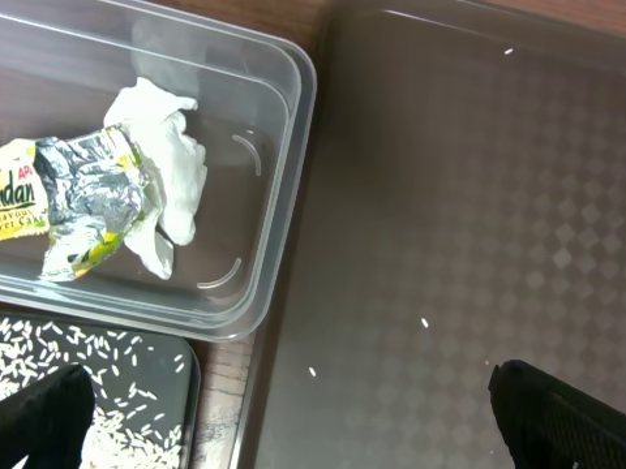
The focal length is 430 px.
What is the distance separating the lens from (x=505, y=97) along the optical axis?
0.993 feet

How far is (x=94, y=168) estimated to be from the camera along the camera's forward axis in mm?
220

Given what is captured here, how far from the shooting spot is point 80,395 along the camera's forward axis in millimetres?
89

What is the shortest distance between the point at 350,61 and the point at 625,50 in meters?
0.206

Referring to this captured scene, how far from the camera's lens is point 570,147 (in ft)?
1.001

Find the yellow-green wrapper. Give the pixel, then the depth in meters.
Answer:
(16, 197), 0.235 meters

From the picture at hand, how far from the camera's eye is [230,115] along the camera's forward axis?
0.263m

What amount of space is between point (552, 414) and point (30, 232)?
270 millimetres

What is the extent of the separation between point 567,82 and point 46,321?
383 millimetres

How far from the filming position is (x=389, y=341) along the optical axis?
0.892 ft

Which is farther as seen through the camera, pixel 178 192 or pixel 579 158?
pixel 579 158

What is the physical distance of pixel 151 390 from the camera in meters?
0.248

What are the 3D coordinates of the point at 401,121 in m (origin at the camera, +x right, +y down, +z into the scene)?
(0.059, -0.076, 0.290)

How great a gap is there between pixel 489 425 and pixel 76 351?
261mm

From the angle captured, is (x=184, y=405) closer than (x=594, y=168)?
Yes

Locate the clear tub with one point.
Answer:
(291, 156)

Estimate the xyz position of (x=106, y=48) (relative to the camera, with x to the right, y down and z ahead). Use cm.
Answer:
(-10.7, -9.6, 21.3)

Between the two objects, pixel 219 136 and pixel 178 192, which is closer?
pixel 178 192

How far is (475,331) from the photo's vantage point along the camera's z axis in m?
0.280

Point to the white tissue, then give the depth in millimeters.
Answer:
(168, 156), 227 millimeters
